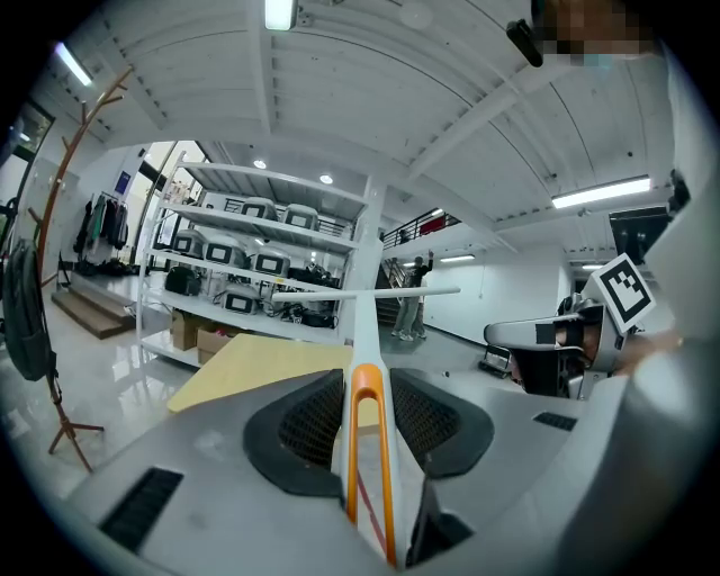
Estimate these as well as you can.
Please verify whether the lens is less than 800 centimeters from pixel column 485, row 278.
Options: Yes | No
Yes
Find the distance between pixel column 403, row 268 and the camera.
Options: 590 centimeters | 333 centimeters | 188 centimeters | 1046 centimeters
590 centimeters
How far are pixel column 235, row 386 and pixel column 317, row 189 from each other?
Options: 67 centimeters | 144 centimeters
144 centimeters
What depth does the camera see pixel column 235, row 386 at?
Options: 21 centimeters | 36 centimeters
36 centimeters
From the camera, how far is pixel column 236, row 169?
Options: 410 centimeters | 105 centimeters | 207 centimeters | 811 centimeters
105 centimeters
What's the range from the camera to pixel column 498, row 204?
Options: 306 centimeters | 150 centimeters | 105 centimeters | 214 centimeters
214 centimeters
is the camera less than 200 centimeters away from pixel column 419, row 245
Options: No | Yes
No
